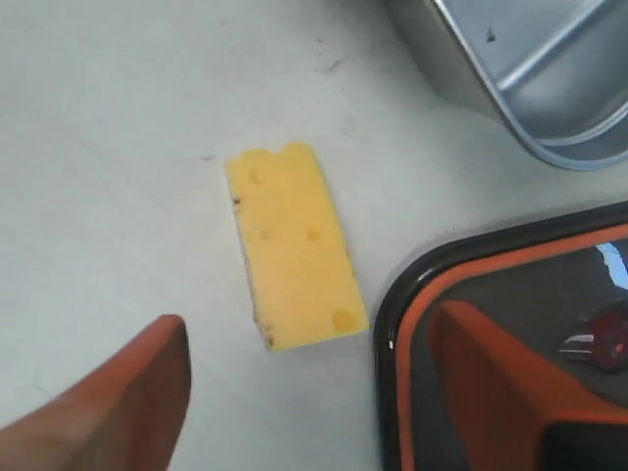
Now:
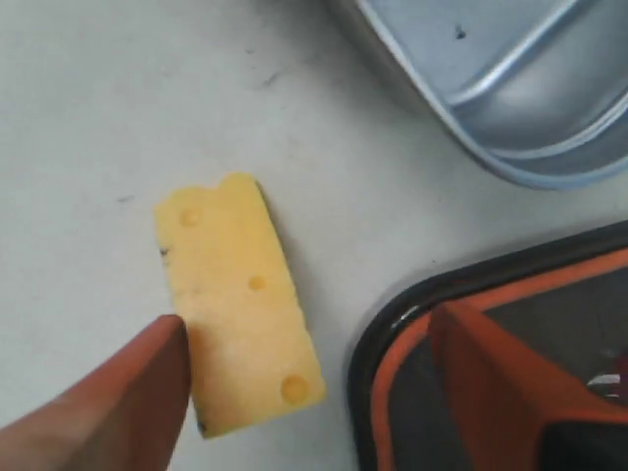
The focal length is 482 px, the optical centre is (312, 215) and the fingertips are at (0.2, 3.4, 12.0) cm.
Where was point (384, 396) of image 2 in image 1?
[407, 339]
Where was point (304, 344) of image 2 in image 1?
[351, 288]
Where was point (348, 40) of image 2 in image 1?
[400, 35]
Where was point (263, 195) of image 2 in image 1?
[318, 163]
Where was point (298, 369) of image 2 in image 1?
[347, 306]
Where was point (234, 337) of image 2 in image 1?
[294, 275]
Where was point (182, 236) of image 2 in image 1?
[251, 190]
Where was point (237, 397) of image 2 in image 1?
[297, 322]
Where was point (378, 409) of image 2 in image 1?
[400, 349]
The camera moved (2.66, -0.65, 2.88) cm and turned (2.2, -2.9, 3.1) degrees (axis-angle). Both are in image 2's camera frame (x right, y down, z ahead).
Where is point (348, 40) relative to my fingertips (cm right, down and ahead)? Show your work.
In image 1: (400, 35)
Lens distortion: small
Without the rotation = (400, 35) rotated by (-2.2, 2.9, -3.1) degrees = (415, 49)
Disparity in x = 415 - 348 = 67 px
Pixels from centre = 415 - 312 = 103 px
Depth = (focal length * move right - pixels from centre * move ahead) / disparity = (482 * 2.66 - 103 * 2.88) / 67 = (1282.12 - 296.64) / 67 = 985.48 / 67 = 14.7 cm
Right of the camera = (x - centre x) * depth / focal length = (348 - 312) * 14.7 / 482 = 1.1 cm
Down from the camera = (y - centre y) * depth / focal length = (40 - 215) * 14.7 / 482 = -5.3 cm
Offset = (right, down, depth) - fingertips = (1.1, -5.3, 14.7) - (0.2, 3.4, 12.0) = (0.9, -8.7, 2.7) cm
Would closing now pinch that exact spot? no
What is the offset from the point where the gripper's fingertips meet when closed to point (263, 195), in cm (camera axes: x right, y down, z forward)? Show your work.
In image 1: (318, 163)
Lens distortion: small
Without the rotation = (318, 163) rotated by (-2.2, 2.9, -3.1) degrees = (340, 181)
Disparity in x = 340 - 263 = 77 px
Pixels from centre = 340 - 312 = 28 px
Depth = (focal length * move right - pixels from centre * move ahead) / disparity = (482 * 2.66 - 28 * 2.88) / 77 = (1282.12 - 80.64) / 77 = 1201.48 / 77 = 15.6 cm
Right of the camera = (x - centre x) * depth / focal length = (263 - 312) * 15.6 / 482 = -1.6 cm
Down from the camera = (y - centre y) * depth / focal length = (195 - 215) * 15.6 / 482 = -0.6 cm
Offset = (right, down, depth) - fingertips = (-1.6, -0.6, 15.6) - (0.2, 3.4, 12.0) = (-1.8, -4.0, 3.6) cm
Would closing now pinch that exact spot? no
